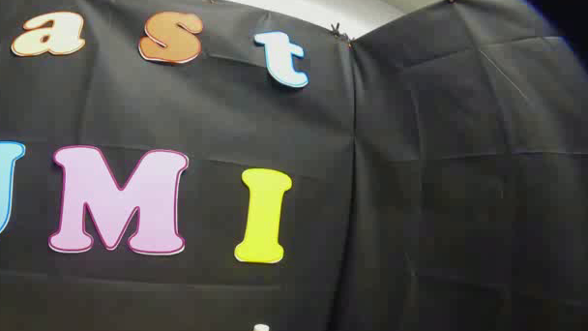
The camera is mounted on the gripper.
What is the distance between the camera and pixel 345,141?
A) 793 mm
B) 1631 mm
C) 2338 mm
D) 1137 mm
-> D)
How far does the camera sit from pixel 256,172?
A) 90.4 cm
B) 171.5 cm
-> A)
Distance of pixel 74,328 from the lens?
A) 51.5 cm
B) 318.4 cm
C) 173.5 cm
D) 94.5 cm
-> A)
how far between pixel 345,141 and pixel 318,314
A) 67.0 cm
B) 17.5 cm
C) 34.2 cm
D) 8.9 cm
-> A)
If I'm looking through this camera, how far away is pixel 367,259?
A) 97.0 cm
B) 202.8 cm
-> A)
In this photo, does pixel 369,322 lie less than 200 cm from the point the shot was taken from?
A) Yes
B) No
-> A)
